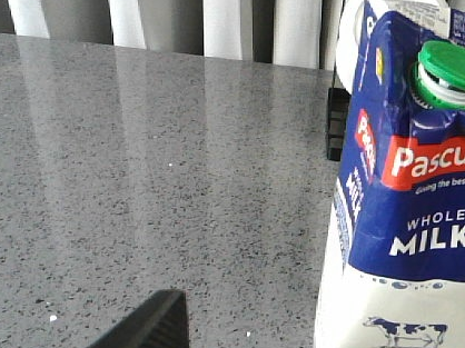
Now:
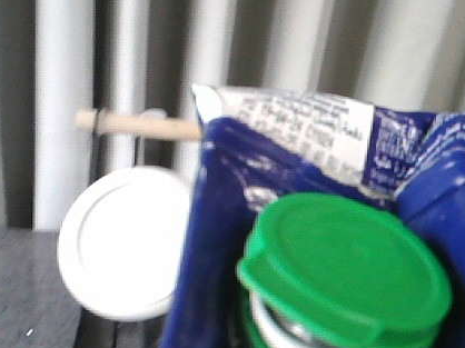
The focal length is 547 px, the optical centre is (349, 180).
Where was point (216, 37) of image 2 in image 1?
out of view
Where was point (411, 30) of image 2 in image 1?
out of view
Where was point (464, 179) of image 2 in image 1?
moved
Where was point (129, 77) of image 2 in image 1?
out of view
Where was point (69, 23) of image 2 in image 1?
out of view
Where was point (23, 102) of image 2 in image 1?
out of view
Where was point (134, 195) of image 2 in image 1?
out of view
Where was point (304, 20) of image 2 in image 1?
out of view
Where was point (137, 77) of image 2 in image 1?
out of view
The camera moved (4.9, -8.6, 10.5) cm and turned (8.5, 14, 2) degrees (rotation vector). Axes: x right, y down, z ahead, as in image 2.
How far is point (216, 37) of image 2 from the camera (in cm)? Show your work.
In image 1: out of view, so can't triangulate
Estimated depth: about 49.0 cm
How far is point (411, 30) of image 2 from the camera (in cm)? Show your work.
In image 1: out of view, so can't triangulate
Estimated depth: about 53.0 cm
